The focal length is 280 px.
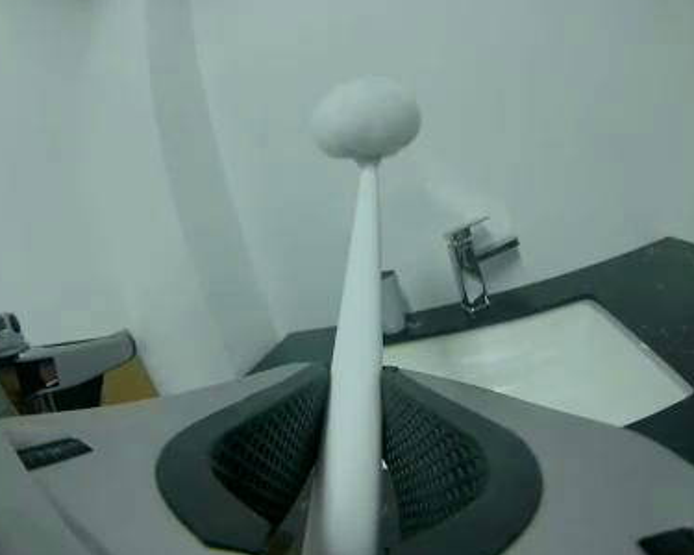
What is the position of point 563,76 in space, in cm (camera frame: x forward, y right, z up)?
(45.6, 52.9, 45.9)

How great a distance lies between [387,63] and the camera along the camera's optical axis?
55.9cm

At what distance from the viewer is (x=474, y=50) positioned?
1.629 feet

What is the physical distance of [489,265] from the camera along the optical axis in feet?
2.130

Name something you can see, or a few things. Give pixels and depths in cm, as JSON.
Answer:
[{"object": "handle", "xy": [359, 341], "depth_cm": 11.9}]

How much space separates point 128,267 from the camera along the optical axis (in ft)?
2.310

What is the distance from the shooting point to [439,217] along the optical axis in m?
0.650

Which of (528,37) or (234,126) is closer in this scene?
(528,37)

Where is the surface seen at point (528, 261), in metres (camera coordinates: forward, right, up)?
(0.620, 0.446, 0.025)

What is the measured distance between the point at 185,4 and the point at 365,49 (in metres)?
0.687

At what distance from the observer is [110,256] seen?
72.2 centimetres

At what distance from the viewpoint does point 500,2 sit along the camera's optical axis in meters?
0.432

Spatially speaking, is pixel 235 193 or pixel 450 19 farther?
pixel 235 193

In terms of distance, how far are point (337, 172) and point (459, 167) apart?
0.999ft

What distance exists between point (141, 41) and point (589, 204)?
4.101 ft

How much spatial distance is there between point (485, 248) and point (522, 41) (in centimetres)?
53.0

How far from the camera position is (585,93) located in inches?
17.79
